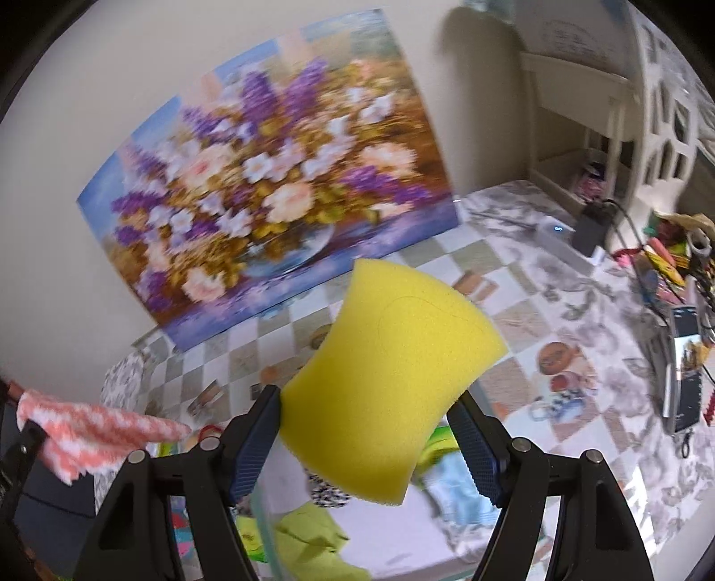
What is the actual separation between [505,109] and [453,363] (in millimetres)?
563

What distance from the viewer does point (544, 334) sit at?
0.965ft

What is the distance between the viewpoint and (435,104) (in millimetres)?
358

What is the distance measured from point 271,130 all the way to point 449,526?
1.749ft

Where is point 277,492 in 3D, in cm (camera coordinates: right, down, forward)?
(-10.7, 22.5, 28.4)

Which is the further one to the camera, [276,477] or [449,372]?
[276,477]

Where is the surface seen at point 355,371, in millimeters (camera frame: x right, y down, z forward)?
(-3, 22, 104)

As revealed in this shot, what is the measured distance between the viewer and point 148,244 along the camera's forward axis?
1.154 feet

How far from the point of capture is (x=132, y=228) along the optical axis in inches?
12.91

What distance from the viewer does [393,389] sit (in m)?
0.099

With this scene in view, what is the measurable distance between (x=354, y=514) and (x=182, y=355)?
46.1 centimetres

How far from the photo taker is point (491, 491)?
65 millimetres

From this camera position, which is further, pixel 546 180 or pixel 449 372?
pixel 546 180

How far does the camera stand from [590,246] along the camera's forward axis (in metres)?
0.281

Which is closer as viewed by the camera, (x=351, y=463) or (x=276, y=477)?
(x=351, y=463)

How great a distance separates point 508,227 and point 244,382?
1.654 ft

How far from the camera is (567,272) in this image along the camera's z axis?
32.4 centimetres
